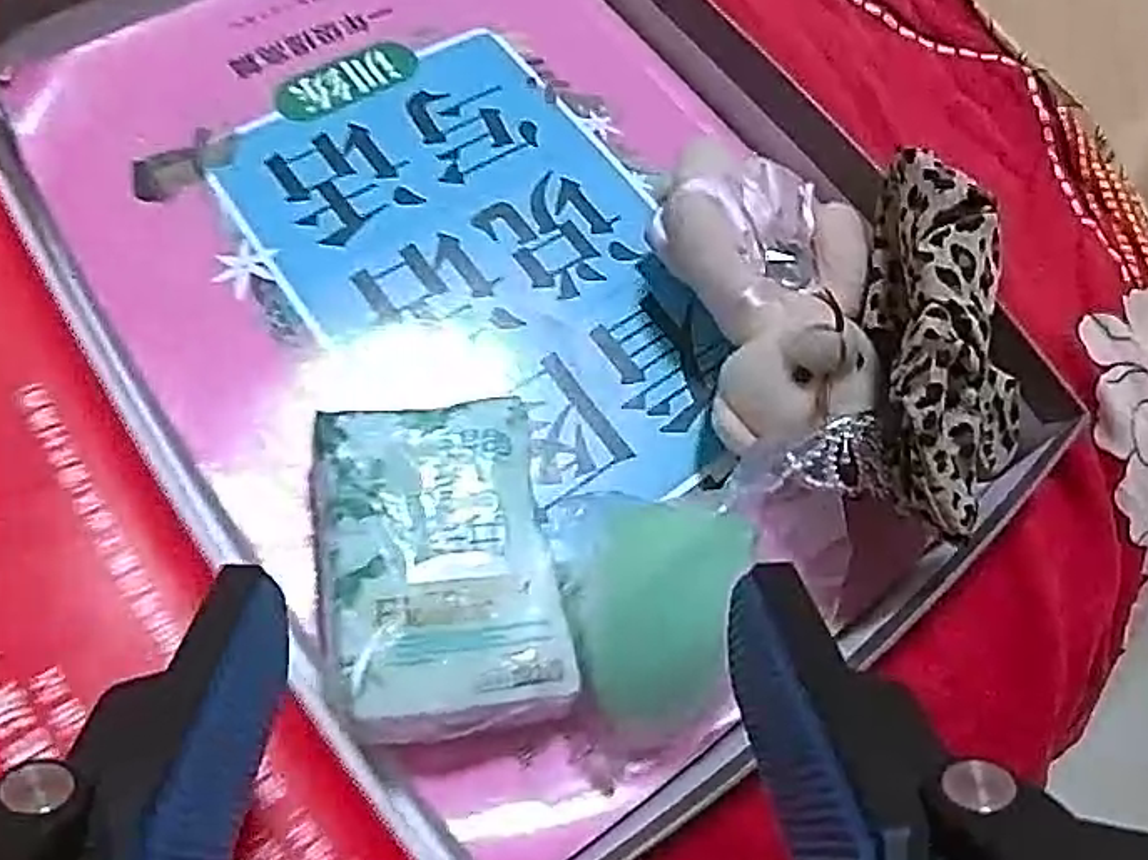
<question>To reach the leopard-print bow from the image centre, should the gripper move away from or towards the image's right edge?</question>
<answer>towards</answer>
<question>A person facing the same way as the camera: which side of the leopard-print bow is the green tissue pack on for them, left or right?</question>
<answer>left</answer>
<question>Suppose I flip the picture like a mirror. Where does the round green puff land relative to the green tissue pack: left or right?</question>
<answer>left</answer>
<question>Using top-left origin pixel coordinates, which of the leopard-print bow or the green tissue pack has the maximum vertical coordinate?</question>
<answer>the green tissue pack</answer>
